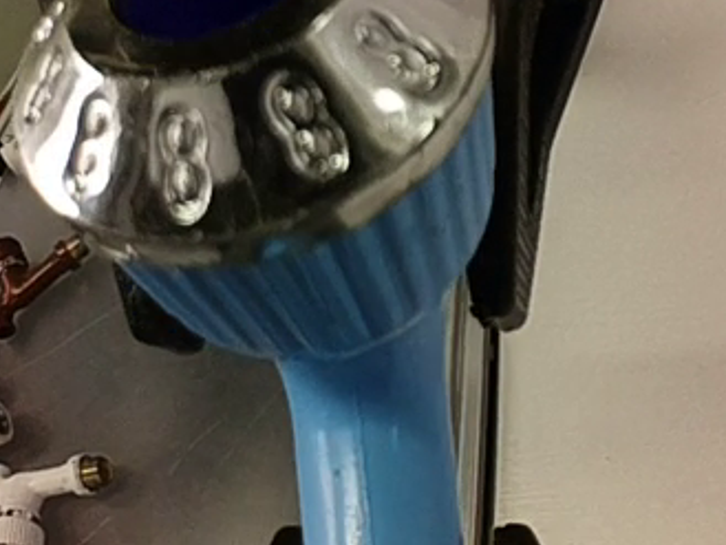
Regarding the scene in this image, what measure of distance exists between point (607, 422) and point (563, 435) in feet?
0.087

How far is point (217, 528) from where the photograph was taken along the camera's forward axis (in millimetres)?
447

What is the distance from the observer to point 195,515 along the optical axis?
45.7 cm

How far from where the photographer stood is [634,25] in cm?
58.9

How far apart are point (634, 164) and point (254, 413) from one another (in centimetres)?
31.1

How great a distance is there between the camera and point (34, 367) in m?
0.569

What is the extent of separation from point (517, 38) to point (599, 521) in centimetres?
36.3

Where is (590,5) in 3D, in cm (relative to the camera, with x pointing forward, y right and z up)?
(12.1, 3.9, 4.5)

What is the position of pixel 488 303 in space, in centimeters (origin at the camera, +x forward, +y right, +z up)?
(10.3, 1.7, -0.4)

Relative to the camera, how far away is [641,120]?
0.531 m

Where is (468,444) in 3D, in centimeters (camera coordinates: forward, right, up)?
(43.2, 6.0, -10.0)

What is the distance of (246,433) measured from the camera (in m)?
0.479

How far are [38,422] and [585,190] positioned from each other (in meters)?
0.437

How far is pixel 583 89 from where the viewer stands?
1.864ft

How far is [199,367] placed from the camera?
1.706 ft

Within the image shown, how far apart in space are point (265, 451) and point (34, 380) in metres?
0.219

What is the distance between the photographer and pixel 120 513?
0.473m

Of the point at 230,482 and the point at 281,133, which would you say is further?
the point at 230,482

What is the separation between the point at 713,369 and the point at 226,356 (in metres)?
0.315
